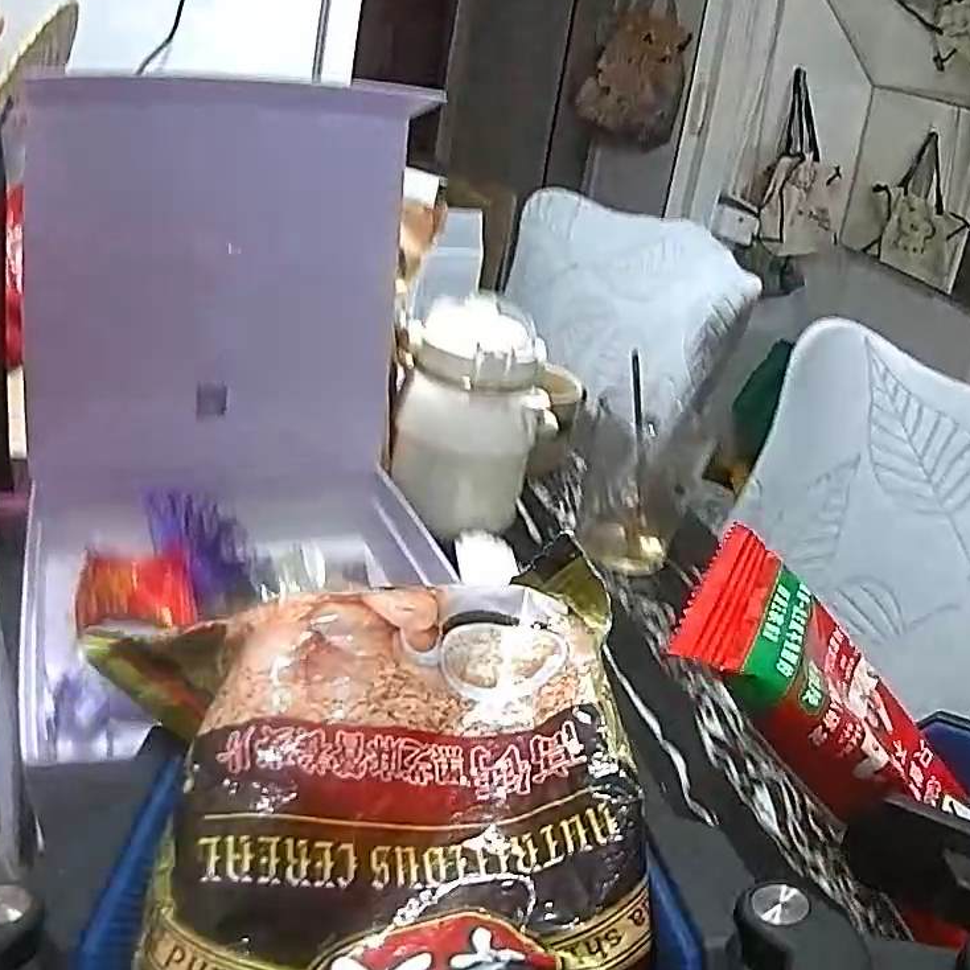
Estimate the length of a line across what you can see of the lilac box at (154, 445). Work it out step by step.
Real size ≈ 21.9 cm
Endpoints: (27, 448), (384, 440)
Size in pixels = √((384 - 27)² + (448 - 440)²) = 357 px
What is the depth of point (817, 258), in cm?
204.9
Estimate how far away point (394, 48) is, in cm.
340.0
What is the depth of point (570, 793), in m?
0.089
